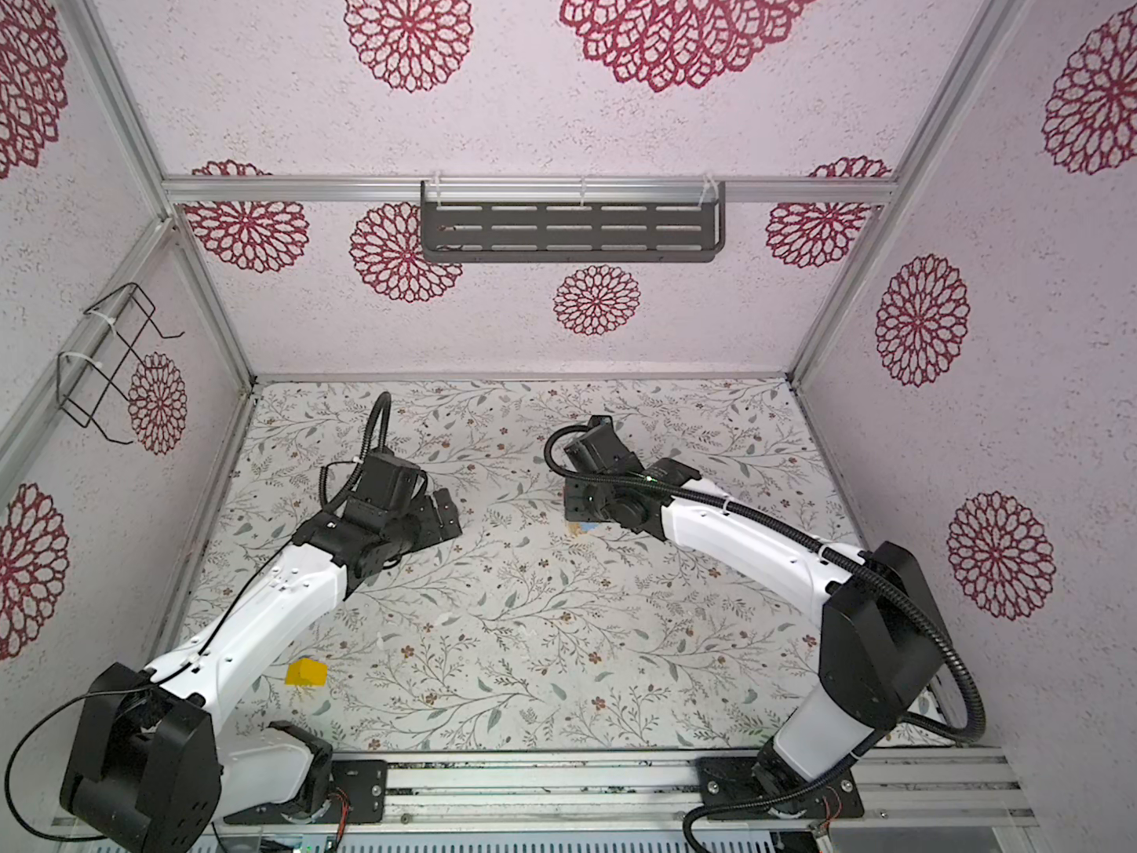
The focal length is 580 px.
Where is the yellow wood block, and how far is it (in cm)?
(306, 672), 84.6 cm
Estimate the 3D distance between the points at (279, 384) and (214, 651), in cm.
88.0
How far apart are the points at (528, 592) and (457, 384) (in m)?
0.491
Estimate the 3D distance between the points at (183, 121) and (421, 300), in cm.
46.8
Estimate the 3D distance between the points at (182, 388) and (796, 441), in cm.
115.5
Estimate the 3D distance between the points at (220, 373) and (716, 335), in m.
1.030
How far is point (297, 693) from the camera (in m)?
0.835
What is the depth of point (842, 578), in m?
0.472
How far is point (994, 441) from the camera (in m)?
0.799
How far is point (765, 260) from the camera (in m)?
1.080
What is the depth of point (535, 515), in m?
1.032
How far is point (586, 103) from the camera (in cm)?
86.5
